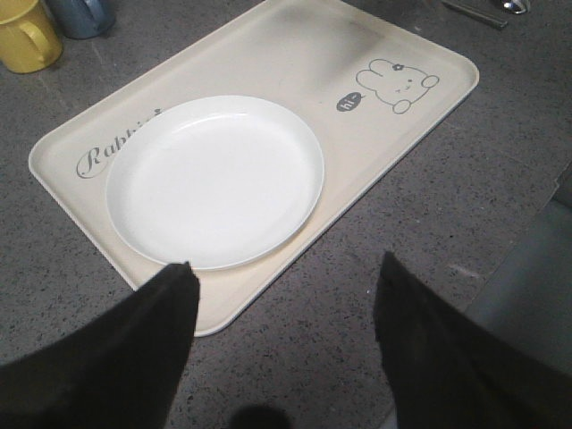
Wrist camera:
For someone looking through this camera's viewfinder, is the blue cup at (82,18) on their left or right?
left
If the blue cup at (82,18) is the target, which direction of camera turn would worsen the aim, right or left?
right
